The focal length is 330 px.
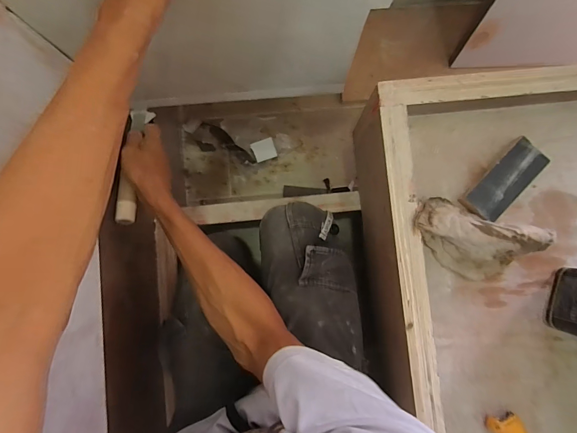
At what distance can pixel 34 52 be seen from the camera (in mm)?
341

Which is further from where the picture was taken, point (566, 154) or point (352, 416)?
point (566, 154)

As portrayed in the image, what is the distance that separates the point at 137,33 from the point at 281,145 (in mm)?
544

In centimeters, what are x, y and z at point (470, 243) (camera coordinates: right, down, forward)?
(23.4, 3.4, 41.7)

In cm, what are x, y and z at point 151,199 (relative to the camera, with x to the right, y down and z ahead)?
(-18.4, -2.3, 46.2)

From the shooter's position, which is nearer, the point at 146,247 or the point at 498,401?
the point at 498,401

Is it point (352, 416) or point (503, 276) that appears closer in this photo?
point (352, 416)

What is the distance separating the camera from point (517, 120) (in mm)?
471

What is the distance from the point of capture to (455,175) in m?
0.469

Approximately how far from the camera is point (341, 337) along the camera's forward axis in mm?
472

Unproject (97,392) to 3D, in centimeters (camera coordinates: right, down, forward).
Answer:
(-21.4, 19.8, 38.8)

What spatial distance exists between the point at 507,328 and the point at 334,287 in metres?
0.246

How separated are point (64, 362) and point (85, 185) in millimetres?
204

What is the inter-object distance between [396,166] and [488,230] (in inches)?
5.41

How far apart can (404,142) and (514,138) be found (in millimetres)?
183

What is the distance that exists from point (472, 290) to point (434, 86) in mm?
283

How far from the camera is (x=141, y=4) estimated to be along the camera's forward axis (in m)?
0.270

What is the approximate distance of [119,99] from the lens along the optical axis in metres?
0.268

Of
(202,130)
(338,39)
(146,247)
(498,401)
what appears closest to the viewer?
(338,39)

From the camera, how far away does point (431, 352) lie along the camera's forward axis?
405 millimetres

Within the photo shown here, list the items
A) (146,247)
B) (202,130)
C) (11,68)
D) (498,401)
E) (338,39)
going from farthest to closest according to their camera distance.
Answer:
(202,130) → (146,247) → (498,401) → (338,39) → (11,68)

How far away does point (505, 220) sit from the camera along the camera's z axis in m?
0.440

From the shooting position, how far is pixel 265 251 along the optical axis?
0.529m
